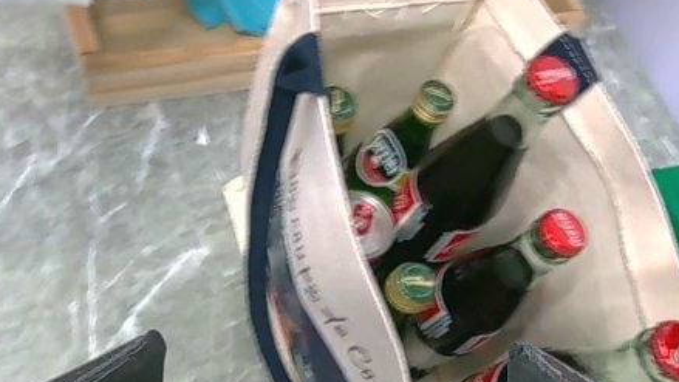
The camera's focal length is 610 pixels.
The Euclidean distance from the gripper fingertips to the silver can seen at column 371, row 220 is 27.3 cm.
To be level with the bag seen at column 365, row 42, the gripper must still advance 28.2 cm.
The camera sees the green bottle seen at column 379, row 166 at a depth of 45.6 cm.
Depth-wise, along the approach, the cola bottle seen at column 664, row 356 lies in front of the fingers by 5.9 cm.
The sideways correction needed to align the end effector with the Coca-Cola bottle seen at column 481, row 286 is 7.9 cm right.
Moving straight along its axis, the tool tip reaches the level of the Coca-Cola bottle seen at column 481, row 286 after 15.3 cm.
